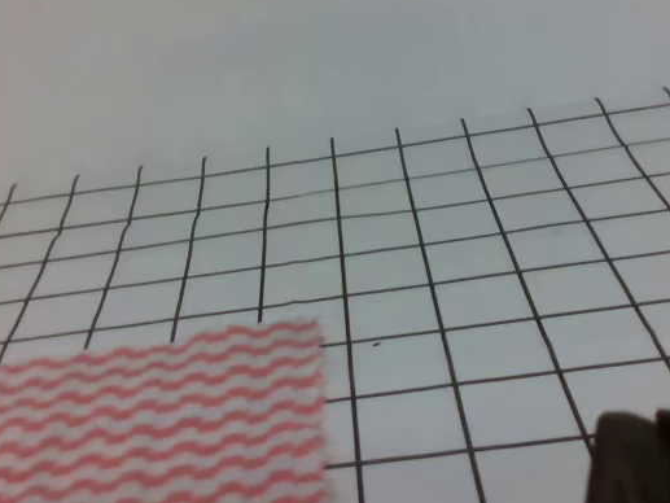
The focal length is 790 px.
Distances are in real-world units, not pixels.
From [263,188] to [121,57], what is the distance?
0.394ft

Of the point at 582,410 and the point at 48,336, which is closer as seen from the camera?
the point at 582,410

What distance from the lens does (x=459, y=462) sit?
1.009ft

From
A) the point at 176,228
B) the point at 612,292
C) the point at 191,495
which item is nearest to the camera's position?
the point at 191,495

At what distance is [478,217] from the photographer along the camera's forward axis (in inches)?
17.81

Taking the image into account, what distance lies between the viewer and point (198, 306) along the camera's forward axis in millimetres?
410

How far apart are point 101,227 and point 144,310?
9.9 centimetres

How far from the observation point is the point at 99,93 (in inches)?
19.98

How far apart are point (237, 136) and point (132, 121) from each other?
6.9 cm

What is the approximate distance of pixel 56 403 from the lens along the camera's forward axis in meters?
0.360

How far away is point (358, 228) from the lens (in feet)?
1.496

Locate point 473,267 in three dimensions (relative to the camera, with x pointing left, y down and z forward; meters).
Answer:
(-0.072, 0.008, 0.412)

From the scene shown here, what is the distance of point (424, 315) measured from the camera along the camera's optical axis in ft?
1.262

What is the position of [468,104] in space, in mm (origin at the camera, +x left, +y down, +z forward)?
(-90, -99, 534)

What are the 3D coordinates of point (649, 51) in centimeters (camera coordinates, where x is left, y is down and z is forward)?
(-20.7, -13.2, 52.9)

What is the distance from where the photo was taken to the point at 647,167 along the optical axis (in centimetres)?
47.7

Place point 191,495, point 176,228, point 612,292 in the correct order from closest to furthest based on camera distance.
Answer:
1. point 191,495
2. point 612,292
3. point 176,228

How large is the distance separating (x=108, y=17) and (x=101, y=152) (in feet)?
0.294

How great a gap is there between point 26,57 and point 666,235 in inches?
15.26

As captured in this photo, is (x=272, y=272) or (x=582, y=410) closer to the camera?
(x=582, y=410)

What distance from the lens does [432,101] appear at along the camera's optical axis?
1.745ft

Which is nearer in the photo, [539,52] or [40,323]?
[40,323]

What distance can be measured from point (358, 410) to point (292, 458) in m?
0.036
